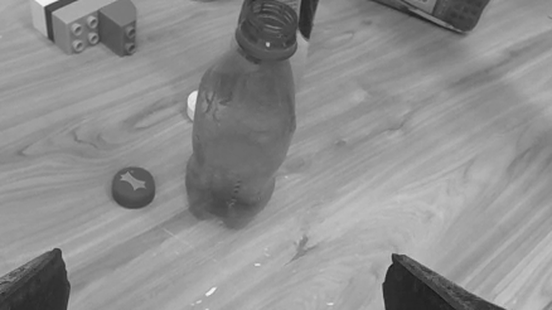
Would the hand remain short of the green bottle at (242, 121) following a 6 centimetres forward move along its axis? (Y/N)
Y
